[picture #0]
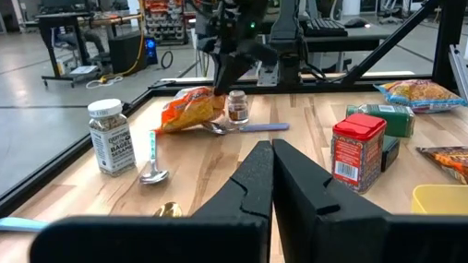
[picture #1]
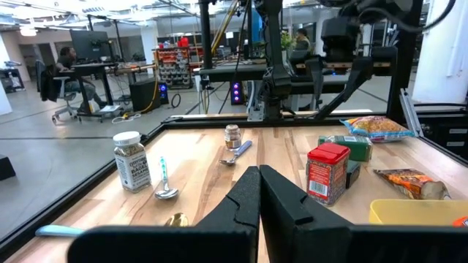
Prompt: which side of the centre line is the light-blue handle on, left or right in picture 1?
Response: left

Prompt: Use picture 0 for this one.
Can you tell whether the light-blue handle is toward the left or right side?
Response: left

